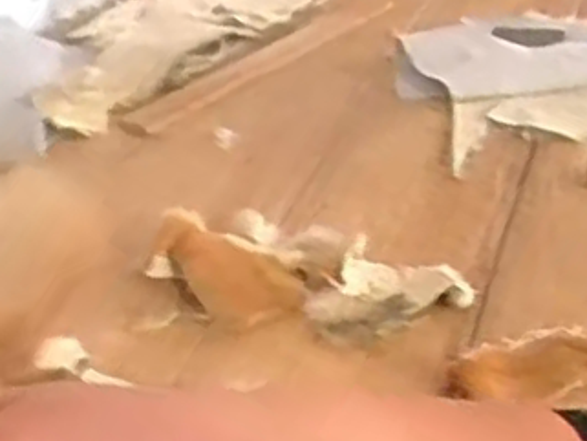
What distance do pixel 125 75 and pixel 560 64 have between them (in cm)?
49.3

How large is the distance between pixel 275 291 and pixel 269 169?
24.7cm

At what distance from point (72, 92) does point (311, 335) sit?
460 mm

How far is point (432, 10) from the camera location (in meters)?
1.48

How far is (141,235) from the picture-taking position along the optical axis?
3.184ft

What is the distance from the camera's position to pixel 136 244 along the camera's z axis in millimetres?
959

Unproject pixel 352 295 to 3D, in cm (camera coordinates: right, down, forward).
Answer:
(4.7, 6.1, 84.6)

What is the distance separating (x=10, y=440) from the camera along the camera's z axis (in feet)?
0.89

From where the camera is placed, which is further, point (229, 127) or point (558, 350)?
point (229, 127)

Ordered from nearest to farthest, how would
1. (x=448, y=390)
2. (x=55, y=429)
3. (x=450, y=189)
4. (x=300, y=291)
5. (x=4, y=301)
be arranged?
1. (x=4, y=301)
2. (x=55, y=429)
3. (x=448, y=390)
4. (x=300, y=291)
5. (x=450, y=189)

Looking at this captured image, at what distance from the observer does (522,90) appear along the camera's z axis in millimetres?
1140

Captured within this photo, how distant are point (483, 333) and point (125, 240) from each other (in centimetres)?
33.6

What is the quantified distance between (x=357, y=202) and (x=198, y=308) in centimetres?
24.4

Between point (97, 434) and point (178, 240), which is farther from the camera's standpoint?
point (178, 240)

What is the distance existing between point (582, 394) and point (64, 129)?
0.64m

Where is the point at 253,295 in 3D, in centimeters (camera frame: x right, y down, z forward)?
(-3.3, 6.1, 85.6)

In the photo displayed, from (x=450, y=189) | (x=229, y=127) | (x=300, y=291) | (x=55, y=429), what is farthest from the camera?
(x=229, y=127)

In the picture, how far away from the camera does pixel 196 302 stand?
87.3 cm

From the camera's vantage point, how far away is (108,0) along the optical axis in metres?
1.48

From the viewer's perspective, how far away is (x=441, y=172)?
1.03 meters

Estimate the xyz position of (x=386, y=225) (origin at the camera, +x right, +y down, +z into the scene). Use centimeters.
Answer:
(8.4, 0.5, 94.0)

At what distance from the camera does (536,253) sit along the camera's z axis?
88.6cm

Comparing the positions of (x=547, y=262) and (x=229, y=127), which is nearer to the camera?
(x=547, y=262)
